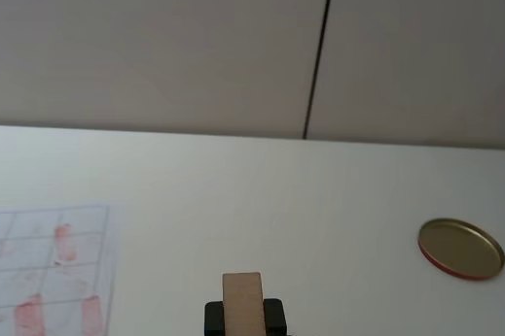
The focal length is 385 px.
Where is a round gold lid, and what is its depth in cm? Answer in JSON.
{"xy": [460, 249], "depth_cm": 30.0}
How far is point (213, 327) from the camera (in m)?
0.159
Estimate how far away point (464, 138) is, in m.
0.403
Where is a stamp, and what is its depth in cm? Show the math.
Location: (243, 316)
Edge pixels: (223, 332), (266, 330)
Size in the image = √((266 - 223)² + (332 - 330)²) = 43 px
True size ≈ 1.8 cm
Distance from the camera = focal length × true size / size in the image = 385 × 1.8 / 43 = 16.1 cm
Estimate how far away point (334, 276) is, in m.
0.284
